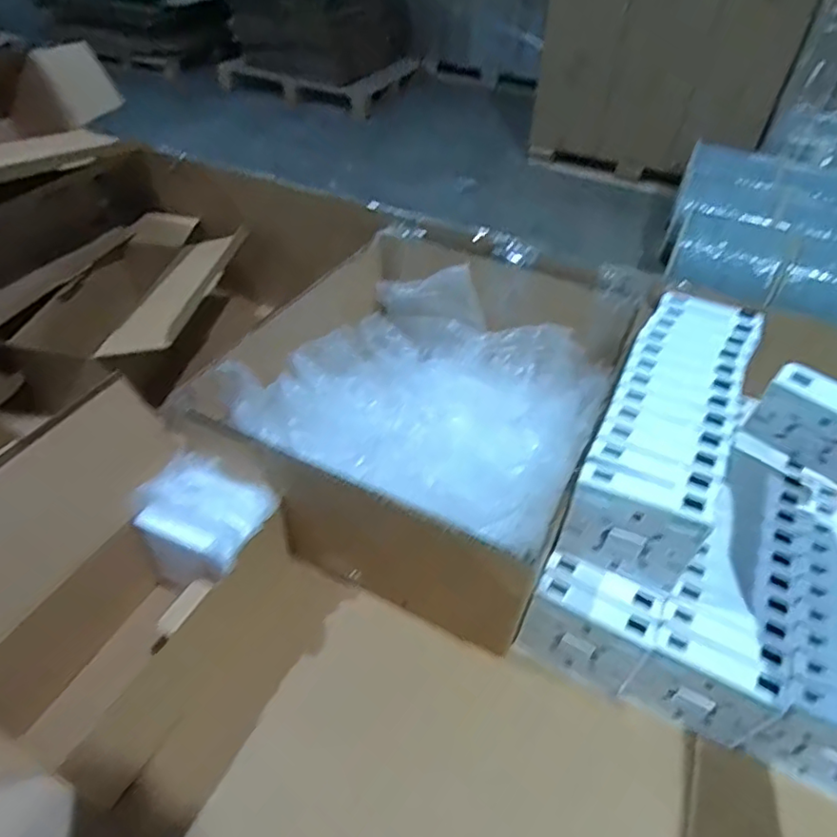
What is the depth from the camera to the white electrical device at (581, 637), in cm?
44.5
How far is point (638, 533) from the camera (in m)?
0.404
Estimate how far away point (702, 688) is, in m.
0.413
